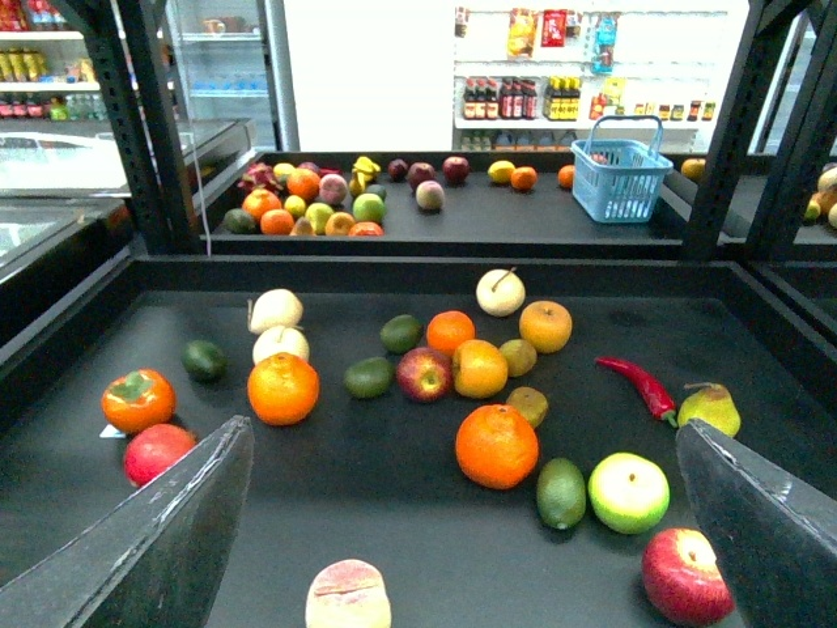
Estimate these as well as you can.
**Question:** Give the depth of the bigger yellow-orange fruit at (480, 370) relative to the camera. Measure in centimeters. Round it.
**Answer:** 73cm.

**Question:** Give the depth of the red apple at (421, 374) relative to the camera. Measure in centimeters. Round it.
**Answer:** 73cm.

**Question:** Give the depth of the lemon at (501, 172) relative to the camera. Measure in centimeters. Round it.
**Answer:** 168cm.

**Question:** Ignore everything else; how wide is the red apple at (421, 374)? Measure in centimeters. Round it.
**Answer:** 8cm.

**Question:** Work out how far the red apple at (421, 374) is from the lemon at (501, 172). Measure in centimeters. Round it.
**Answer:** 113cm.

